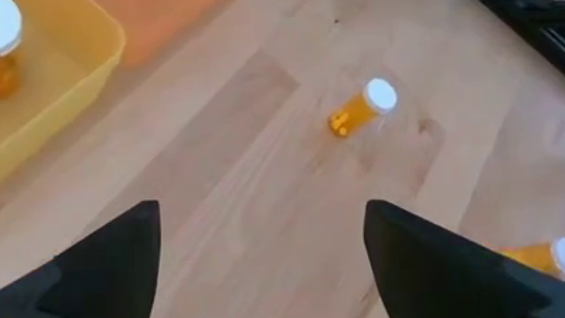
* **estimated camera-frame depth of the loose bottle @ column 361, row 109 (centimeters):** 36.9
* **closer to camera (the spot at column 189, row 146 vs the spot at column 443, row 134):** spot at column 189, row 146
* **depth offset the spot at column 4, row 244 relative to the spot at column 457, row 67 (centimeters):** -24.5
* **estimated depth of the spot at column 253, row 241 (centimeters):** 33.8
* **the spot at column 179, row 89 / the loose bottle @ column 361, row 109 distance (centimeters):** 14.3
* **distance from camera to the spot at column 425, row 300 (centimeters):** 8.5
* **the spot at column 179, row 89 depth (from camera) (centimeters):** 35.4
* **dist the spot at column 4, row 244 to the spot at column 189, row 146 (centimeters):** 14.0
